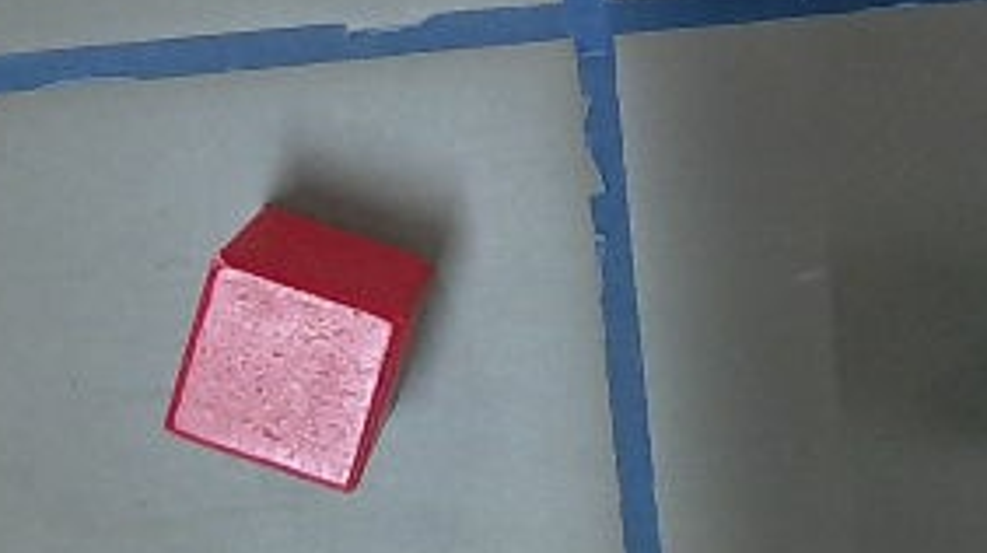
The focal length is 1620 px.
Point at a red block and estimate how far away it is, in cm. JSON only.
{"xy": [306, 313], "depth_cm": 38.1}
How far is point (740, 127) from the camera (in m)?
0.419
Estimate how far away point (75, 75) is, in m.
0.423
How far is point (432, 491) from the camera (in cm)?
44.5
